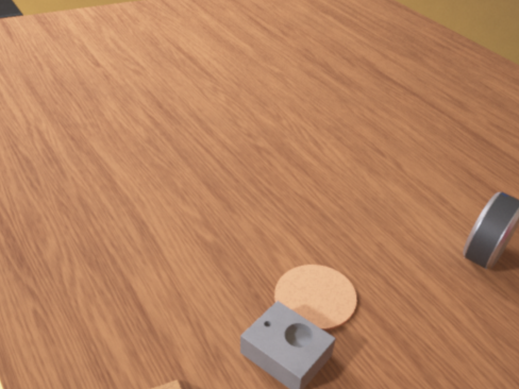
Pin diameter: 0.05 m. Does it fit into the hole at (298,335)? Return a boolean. False
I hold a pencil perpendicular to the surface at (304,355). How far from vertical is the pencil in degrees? 0
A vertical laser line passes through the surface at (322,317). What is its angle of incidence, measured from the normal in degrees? 0
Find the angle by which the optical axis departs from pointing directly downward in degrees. 51
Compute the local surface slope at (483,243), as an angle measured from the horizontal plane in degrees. 77
